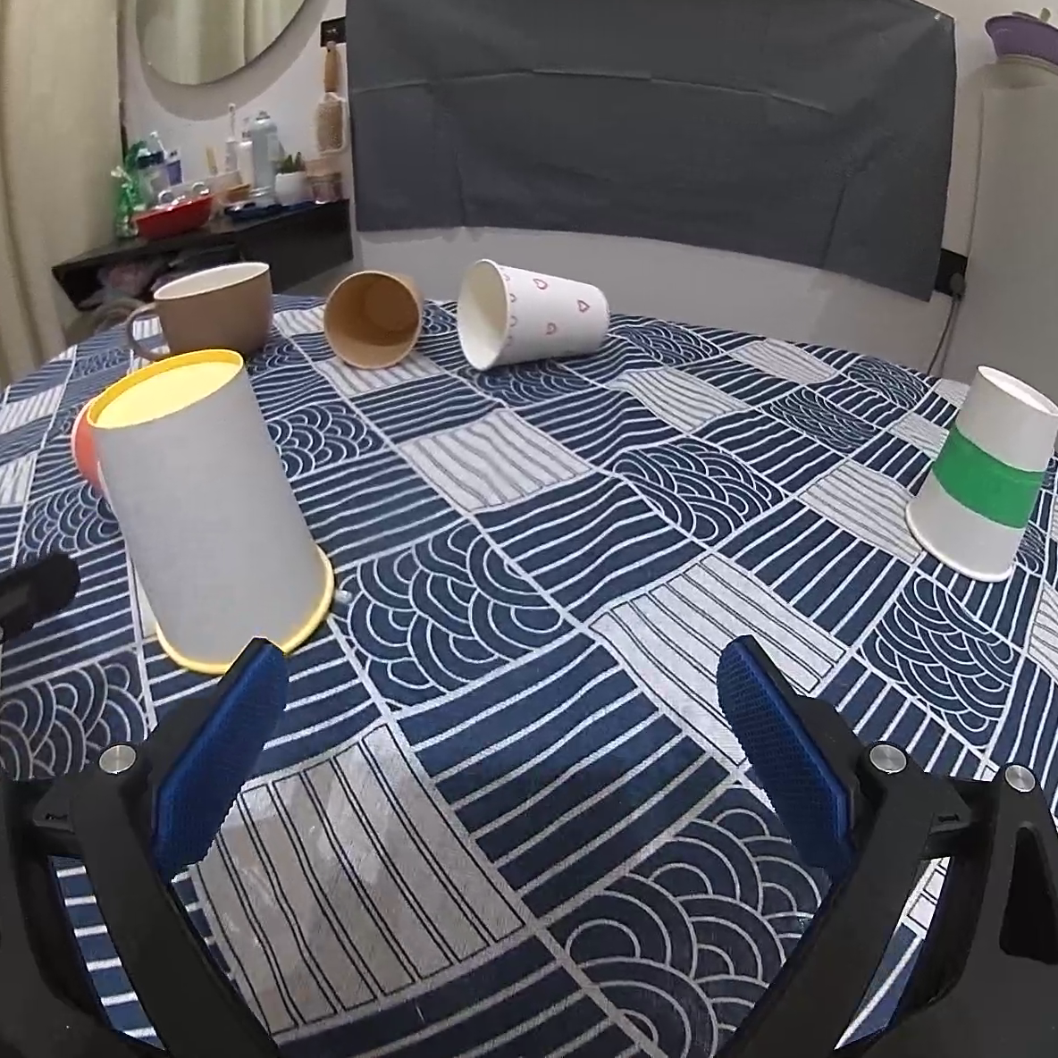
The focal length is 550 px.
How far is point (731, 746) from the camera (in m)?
0.144
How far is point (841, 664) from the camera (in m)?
0.165
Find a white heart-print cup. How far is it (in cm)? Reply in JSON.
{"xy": [529, 313], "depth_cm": 33.4}
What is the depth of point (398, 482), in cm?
26.0
